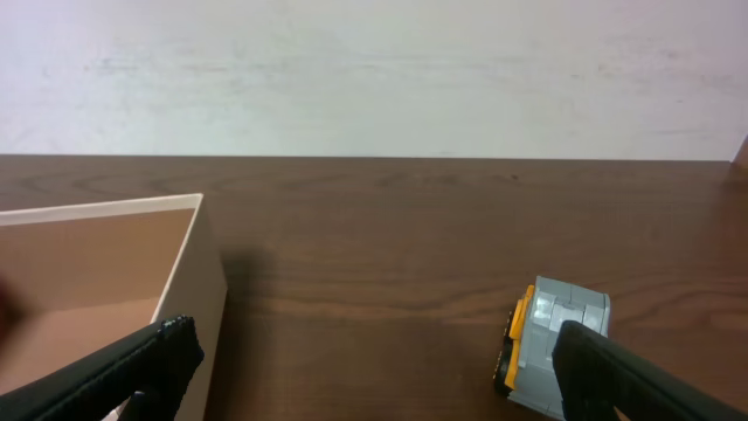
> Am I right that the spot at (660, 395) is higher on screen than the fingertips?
No.
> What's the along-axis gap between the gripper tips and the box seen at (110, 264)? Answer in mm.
190
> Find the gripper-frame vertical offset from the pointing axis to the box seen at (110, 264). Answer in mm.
down: 100
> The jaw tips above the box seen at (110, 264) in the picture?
No.
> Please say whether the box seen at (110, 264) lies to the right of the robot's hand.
No.
